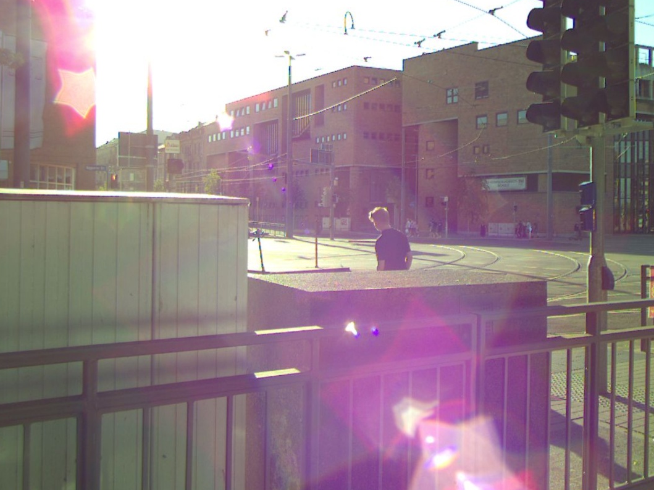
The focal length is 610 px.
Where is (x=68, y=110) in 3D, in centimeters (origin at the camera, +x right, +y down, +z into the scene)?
(-1154, -576, 2632)

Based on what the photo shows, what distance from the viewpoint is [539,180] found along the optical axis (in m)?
64.1

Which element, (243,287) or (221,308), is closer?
(221,308)

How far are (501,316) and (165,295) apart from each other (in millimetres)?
6041

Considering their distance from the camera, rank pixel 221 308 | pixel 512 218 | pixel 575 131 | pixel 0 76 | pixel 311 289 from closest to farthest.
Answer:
pixel 575 131, pixel 221 308, pixel 311 289, pixel 0 76, pixel 512 218

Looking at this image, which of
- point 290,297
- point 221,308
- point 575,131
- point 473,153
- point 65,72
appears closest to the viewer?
point 575,131

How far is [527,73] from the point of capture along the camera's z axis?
537 cm

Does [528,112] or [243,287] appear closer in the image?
[528,112]

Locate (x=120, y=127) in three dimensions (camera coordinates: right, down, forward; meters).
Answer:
(-10.94, -5.98, 31.43)

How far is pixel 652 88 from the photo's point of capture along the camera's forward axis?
70101 mm

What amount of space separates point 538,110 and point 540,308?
236 inches

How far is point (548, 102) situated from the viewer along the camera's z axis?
515 cm

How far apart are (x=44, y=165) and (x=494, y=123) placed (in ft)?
170

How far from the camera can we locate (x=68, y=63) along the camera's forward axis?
2623 cm

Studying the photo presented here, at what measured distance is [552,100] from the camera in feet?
17.0

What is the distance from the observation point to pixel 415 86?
2969 inches

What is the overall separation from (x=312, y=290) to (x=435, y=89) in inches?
2559

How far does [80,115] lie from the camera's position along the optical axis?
26558 millimetres

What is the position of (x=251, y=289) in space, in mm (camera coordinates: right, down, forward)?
(-1586, 890, 12676)

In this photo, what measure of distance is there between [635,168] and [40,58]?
62.3m

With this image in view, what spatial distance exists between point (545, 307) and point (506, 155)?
193 feet

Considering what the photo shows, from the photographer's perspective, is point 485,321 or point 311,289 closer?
point 485,321

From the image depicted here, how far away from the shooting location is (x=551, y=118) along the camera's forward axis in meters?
5.29
